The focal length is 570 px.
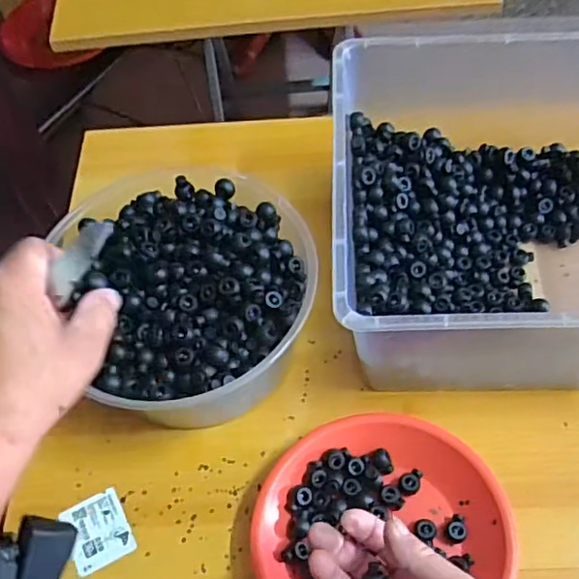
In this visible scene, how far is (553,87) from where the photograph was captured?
0.559 meters

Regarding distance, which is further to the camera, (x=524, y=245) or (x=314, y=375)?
(x=524, y=245)

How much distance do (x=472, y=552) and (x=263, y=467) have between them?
182mm

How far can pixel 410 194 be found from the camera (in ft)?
1.829

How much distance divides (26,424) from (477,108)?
1.573 feet

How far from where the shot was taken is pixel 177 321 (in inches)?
17.88

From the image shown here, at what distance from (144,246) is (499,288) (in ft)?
1.047

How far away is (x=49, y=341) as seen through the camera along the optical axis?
1.064ft

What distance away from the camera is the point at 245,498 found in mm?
454

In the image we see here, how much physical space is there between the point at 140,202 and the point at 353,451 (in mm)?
278

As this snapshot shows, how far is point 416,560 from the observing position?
0.309 m

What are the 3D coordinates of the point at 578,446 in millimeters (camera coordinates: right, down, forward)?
(243, 132, 452)

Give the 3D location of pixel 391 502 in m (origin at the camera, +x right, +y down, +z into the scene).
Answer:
(0.082, 0.171, 0.429)

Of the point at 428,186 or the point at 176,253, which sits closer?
the point at 176,253

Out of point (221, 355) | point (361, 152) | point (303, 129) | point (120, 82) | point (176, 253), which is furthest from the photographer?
point (120, 82)

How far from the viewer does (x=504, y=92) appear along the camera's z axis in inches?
22.10

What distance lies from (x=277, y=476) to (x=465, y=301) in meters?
0.236

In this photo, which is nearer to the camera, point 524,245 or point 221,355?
point 221,355

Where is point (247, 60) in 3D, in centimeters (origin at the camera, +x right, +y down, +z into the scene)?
(-9.2, -50.9, 146.7)

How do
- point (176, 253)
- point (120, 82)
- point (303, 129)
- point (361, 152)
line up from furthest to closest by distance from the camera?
point (120, 82), point (303, 129), point (361, 152), point (176, 253)

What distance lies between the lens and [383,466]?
44.4cm

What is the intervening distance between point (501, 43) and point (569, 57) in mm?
66

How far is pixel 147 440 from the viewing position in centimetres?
49.2
